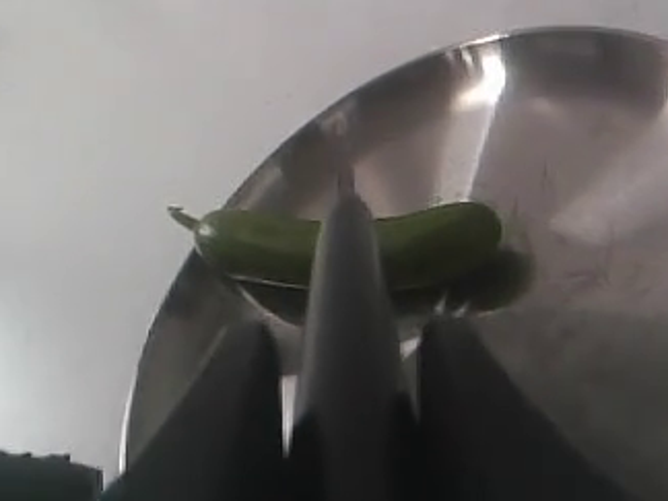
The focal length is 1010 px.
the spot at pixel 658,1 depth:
41 centimetres
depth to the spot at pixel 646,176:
35 centimetres
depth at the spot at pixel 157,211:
52 centimetres
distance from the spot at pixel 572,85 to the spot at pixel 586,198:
5 centimetres
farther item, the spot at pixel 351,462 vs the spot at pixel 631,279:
the spot at pixel 631,279
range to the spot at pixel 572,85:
39 centimetres
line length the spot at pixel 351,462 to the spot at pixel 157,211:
44 centimetres
